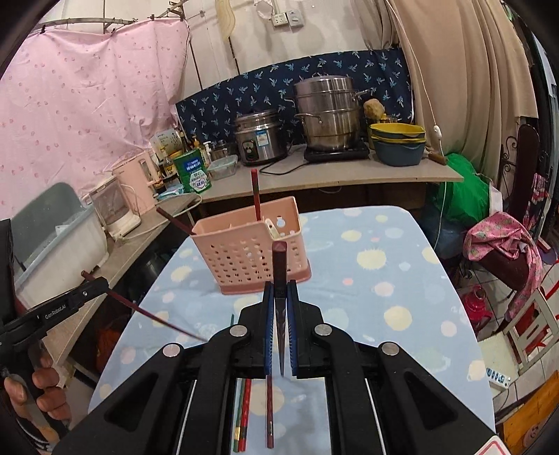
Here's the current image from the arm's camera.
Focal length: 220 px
what is distance between pixel x=182, y=118 and pixel x=420, y=183
Answer in cm. Answer: 145.4 cm
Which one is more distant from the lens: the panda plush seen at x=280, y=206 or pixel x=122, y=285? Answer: can't see any panda plush
Work out how far pixel x=355, y=174 is from the chopstick seen at x=279, y=265. Answer in cm. Answer: 70.7 cm
